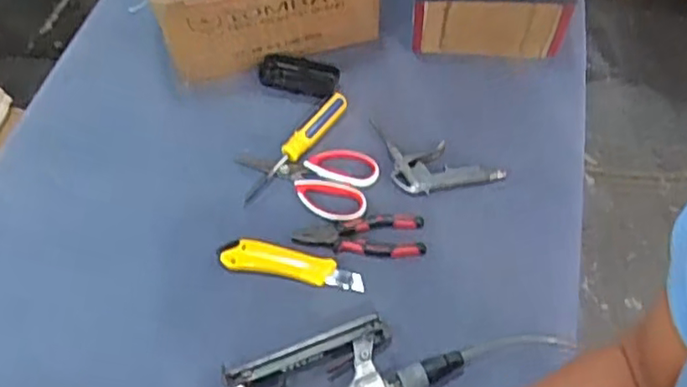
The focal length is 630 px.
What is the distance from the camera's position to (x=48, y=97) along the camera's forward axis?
0.885m

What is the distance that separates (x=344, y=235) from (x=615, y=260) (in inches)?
40.71

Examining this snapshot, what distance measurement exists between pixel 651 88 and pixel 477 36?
1.098 meters

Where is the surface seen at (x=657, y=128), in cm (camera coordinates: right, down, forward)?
(82.6, -17.1, 167.1)

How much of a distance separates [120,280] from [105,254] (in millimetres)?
37

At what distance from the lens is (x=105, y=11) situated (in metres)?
0.973

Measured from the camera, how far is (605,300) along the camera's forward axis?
1517 millimetres

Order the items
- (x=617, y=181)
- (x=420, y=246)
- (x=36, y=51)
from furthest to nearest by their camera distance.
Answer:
(x=36, y=51), (x=617, y=181), (x=420, y=246)

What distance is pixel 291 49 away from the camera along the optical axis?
0.901 m

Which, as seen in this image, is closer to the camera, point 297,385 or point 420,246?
point 297,385

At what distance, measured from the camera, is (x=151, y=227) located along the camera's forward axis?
0.758 m

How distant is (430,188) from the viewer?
0.791 meters

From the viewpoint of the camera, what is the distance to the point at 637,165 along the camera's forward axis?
163.1 cm

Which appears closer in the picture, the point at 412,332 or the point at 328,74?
the point at 412,332

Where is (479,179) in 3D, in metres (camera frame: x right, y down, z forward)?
(0.172, -0.017, 0.801)

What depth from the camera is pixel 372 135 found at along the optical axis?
0.831m

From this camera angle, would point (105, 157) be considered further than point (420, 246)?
Yes

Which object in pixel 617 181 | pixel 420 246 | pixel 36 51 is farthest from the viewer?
pixel 36 51

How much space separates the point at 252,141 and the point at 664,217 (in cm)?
117.2

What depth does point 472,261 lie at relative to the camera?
742 mm

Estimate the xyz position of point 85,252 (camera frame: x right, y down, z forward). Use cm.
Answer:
(-29.8, 6.8, 73.2)

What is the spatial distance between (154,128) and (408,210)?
35.3cm

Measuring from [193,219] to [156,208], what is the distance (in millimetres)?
48
